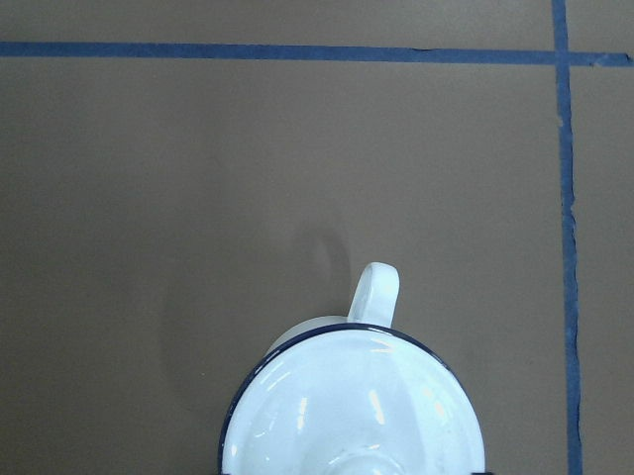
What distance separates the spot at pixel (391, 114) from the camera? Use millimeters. ~300 mm.
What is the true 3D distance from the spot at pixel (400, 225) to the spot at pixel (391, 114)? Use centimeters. ~7.3 cm.
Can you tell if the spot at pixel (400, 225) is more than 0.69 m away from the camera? Nope.
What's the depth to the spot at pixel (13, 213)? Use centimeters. ~28.6 cm.
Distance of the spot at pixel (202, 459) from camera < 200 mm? Nope.
